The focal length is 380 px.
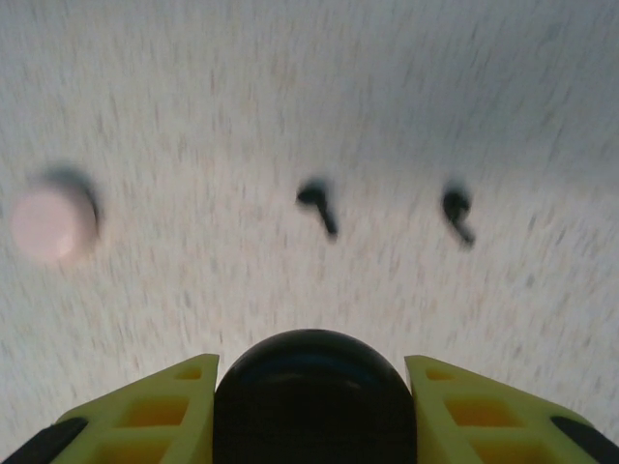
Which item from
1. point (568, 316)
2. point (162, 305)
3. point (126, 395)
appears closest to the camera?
point (126, 395)

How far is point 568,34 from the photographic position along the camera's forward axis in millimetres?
191

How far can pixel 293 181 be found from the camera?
212 millimetres

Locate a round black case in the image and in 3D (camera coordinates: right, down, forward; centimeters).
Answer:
[314,391], at (0.1, 3.2, 7.7)

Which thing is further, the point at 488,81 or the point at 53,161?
the point at 53,161

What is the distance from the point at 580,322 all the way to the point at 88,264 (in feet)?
0.920

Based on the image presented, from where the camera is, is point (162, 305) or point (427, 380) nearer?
point (427, 380)

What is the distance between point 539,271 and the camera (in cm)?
19.7

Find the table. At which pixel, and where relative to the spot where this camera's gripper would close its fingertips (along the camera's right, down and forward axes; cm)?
[291,78], offset (-1.2, -12.2, 11.7)

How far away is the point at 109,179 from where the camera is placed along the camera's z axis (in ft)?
0.744

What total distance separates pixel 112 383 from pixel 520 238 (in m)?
0.251

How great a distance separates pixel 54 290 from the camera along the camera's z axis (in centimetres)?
23.4

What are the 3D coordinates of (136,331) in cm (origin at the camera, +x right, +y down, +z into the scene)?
(-10.5, 5.8, 22.8)

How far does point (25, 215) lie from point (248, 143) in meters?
0.133

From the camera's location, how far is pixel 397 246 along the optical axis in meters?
0.206

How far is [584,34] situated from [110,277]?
0.293 m

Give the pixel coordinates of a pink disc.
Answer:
(53, 222)

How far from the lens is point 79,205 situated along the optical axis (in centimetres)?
21.5

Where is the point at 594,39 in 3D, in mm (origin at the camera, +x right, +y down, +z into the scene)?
(143, -99, 189)

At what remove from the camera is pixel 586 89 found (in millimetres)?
191
